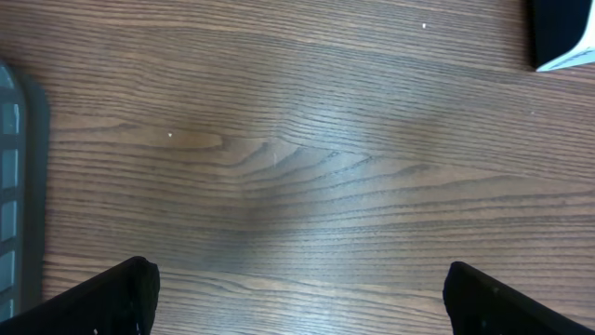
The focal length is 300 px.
Operator: Point <112, 192> — depth?
Robot: ~10.2 inches
Operator: Let me know the depth of point <411, 292>.
Robot: ~11.2 inches
Operator: the camera and point <395, 37> more than 6 inches apart? (yes/no)
Robot: yes
Operator: What distance is point <104, 215> from the camera at?
Robot: ~10.3 inches
